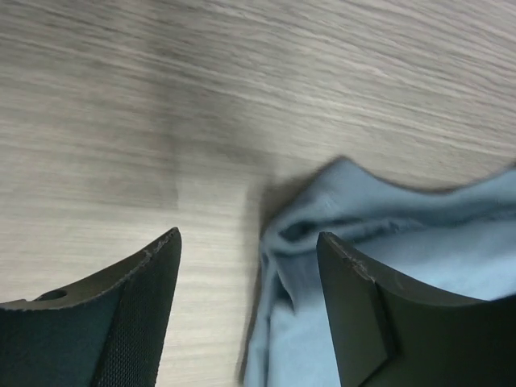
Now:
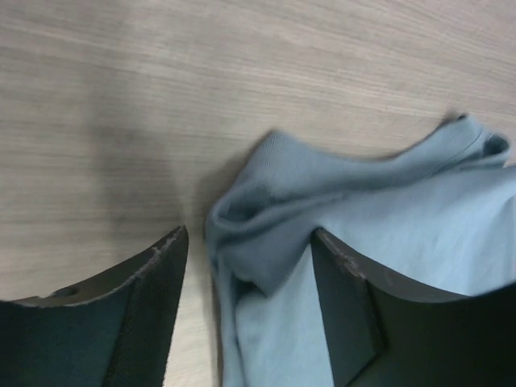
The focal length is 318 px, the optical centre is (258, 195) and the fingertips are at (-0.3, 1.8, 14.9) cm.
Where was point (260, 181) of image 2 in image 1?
[318, 202]
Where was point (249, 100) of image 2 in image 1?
[328, 127]
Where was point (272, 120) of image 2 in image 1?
[345, 147]
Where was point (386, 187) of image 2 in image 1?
[437, 221]
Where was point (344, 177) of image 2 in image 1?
[397, 206]
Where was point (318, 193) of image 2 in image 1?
[369, 218]
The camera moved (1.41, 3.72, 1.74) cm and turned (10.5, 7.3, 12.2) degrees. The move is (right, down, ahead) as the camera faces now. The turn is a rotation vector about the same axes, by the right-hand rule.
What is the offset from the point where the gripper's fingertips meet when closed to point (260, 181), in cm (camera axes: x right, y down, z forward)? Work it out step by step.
Same point in image 1: (318, 202)
Lens distortion: small
Without the rotation = (318, 202) rotated by (-10.5, -7.3, -12.2) degrees = (284, 252)
Shift in y = 252 - 181 = 71 px
Pixels from centre = 252 - 195 = 57 px
Depth = (focal length · move down - pixels from centre · move ahead) / shift = (318 · 3.72 - 57 · 1.74) / 71 = (1182.96 - 99.18) / 71 = 1083.78 / 71 = 15.3 cm
Right of the camera = (x - centre x) · depth / focal length = (260 - 258) · 15.3 / 318 = 0.1 cm
Down from the camera = (y - centre y) · depth / focal length = (181 - 195) · 15.3 / 318 = -0.7 cm
Offset = (right, down, depth) - fingertips = (0.1, -0.7, 15.3) - (-0.3, 1.8, 14.9) = (0.4, -2.5, 0.4) cm
Is that point where the fingertips would close? no
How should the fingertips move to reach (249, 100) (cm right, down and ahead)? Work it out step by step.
Same point in image 1: (328, 127)
Lens distortion: small
Without the rotation = (328, 127) rotated by (-10.5, -7.3, -12.2) degrees = (276, 178)
Shift in y = 178 - 100 = 78 px
Pixels from centre = 178 - 195 = -17 px
Depth = (focal length · move down - pixels from centre · move ahead) / shift = (318 · 3.72 - (-17) · 1.74) / 78 = (1182.96 - (-29.58)) / 78 = 1212.54 / 78 = 15.5 cm
Right of the camera = (x - centre x) · depth / focal length = (249 - 258) · 15.5 / 318 = -0.4 cm
Down from the camera = (y - centre y) · depth / focal length = (100 - 195) · 15.5 / 318 = -4.6 cm
Offset = (right, down, depth) - fingertips = (-0.4, -4.6, 15.5) - (-0.3, 1.8, 14.9) = (-0.1, -6.4, 0.6) cm
Is that point where the fingertips would close? no
